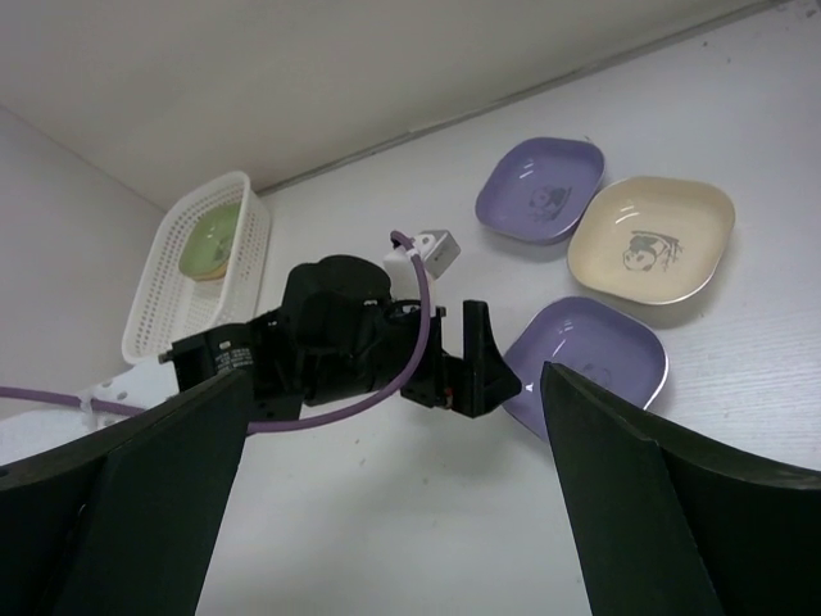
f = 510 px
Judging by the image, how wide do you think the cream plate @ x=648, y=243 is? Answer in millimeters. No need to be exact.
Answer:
Around 139 millimeters across.
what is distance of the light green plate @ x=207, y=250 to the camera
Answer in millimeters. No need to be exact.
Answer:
Maybe 911 millimeters.
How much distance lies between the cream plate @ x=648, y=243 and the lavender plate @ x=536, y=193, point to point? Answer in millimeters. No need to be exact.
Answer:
The distance is about 158 millimeters.
